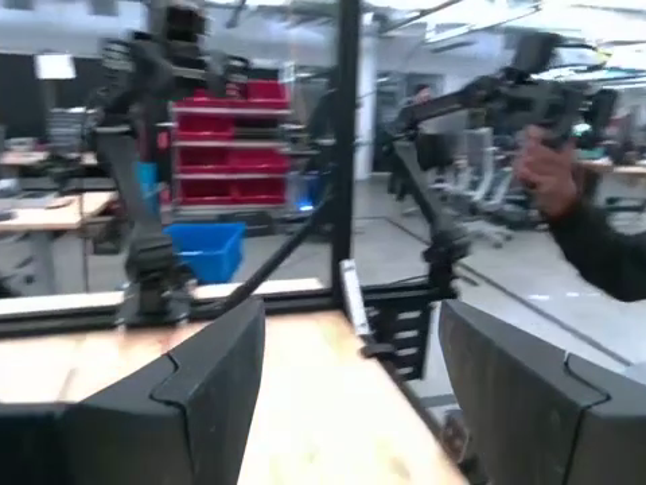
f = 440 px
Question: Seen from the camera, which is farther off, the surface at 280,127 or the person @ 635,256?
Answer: the surface at 280,127

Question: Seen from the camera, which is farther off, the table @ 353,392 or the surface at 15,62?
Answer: the surface at 15,62

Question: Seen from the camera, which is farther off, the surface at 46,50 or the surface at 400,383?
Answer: the surface at 46,50

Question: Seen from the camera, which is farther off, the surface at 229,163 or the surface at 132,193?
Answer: the surface at 229,163

